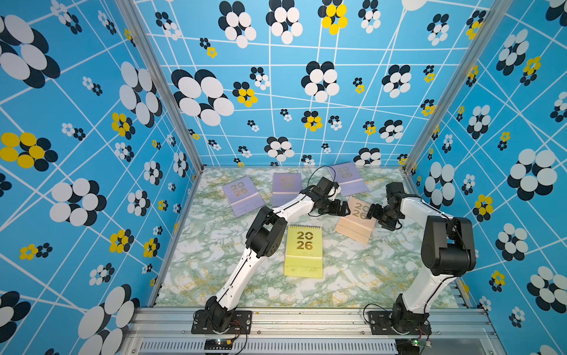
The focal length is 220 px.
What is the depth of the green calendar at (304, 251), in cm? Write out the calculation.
Endpoints: (303, 277), (305, 225)
Real size ~ 21.2 cm
Size in pixels = sqrt((305 - 303)**2 + (277 - 225)**2) = 52 px
Depth = focal length * real size / size in pixels = 220 * 21.2 / 52 = 89.7 cm
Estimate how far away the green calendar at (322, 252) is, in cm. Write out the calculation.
Endpoints: (322, 226), (323, 278)
Real size ~ 21.0 cm
Size in pixels = sqrt((323 - 322)**2 + (278 - 226)**2) = 52 px
Depth = focal length * real size / size in pixels = 220 * 21.0 / 52 = 88.8 cm
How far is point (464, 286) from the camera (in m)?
0.862
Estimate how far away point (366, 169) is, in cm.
123.1
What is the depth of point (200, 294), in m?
0.821
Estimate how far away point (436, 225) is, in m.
0.514
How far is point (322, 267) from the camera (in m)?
0.865
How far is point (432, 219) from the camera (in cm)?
52.2
